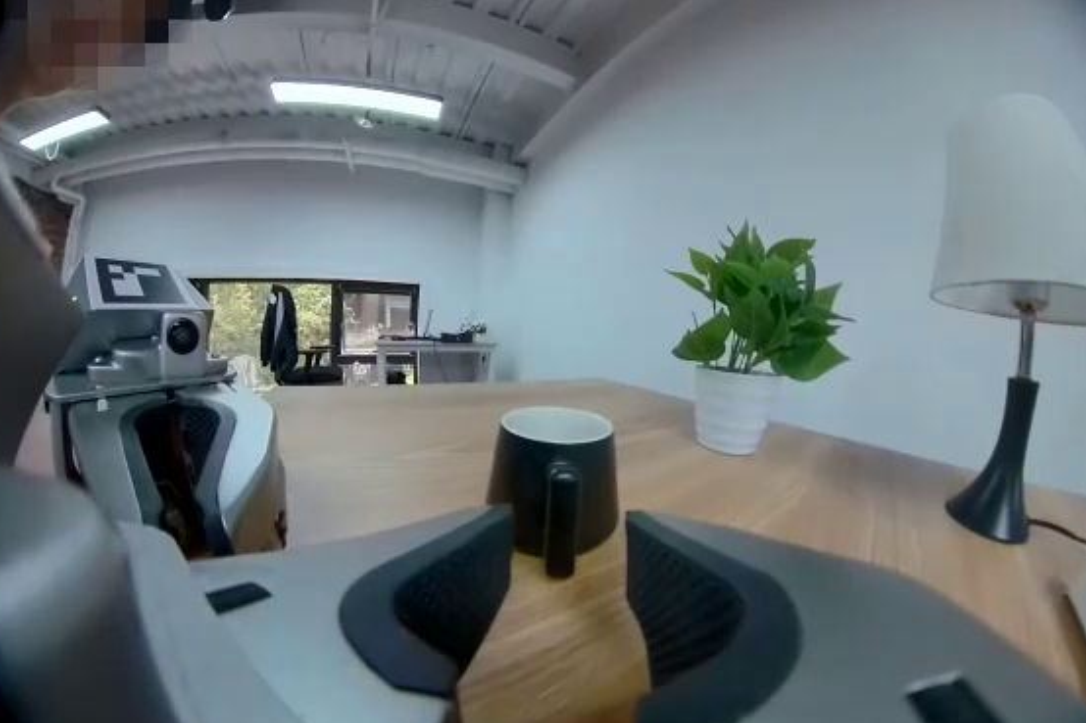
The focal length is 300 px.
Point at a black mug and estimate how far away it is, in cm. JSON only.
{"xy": [555, 471], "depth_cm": 12.8}
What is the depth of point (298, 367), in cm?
229.5
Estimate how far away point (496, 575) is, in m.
0.09
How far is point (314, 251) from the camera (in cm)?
224.9
